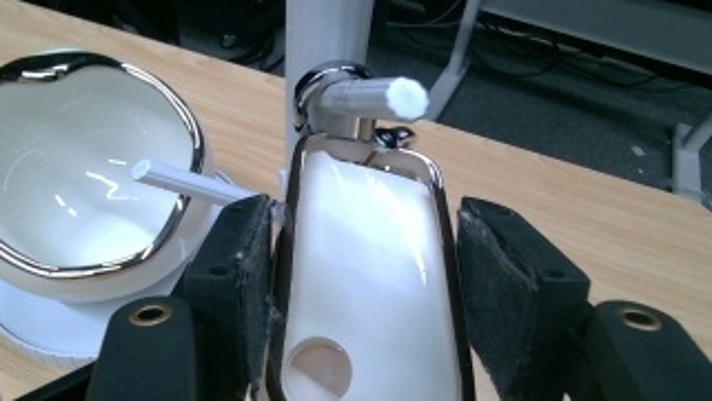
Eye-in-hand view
What depth does the camera see pixel (114,120) at (mm)?
Answer: 281 mm
Is pixel (180,355) in excess of 90 mm from the lens?
Answer: Nope
What is the true 3D distance from pixel (320,373) to pixel (282,5) (mm)?
Answer: 1786 mm
Of pixel (424,67) and pixel (395,293), which one is farther from the camera?
Answer: Pixel (424,67)
If you stretched a string from pixel (114,120) straight to pixel (424,67), how long would it be (mm)?
Answer: 1538 mm
How much distance separates the camera from pixel (320,373) (mm)?
Answer: 83 mm
How far is pixel (631,377) from where the picture was taken (mm)?
Answer: 57 mm
what's the real distance pixel (395,293) to pixel (180,355)
Use mm.
Answer: 44 mm
